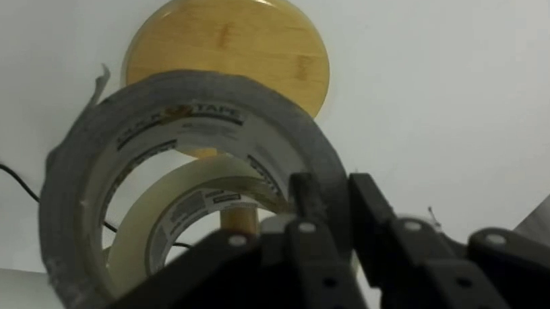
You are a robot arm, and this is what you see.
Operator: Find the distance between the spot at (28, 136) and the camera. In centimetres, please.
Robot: 40.6 cm
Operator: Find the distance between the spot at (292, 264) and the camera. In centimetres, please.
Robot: 11.0 cm
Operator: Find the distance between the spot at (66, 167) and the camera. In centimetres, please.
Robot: 15.6 cm
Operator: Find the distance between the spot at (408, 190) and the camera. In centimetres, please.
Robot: 51.1 cm
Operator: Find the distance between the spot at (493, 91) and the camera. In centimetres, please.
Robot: 43.9 cm
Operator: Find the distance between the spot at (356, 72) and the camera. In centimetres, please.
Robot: 40.8 cm
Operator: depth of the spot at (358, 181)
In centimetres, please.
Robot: 16.0 cm
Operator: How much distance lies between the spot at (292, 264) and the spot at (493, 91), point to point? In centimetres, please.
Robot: 38.4 cm
